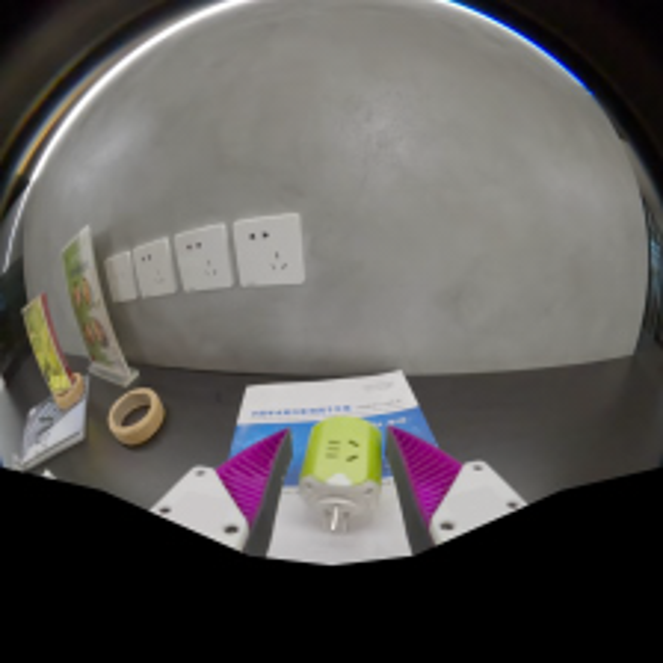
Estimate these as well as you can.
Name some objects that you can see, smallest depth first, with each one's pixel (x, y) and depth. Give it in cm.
1. green travel plug adapter: [338, 480], 14.5 cm
2. beige tape roll: [146, 430], 25.7 cm
3. blue and white book: [386, 398], 30.2 cm
4. white wall socket: [267, 250], 30.6 cm
5. white wall socket: [202, 256], 31.6 cm
6. white wall socket: [119, 267], 33.3 cm
7. white wall socket: [155, 273], 33.3 cm

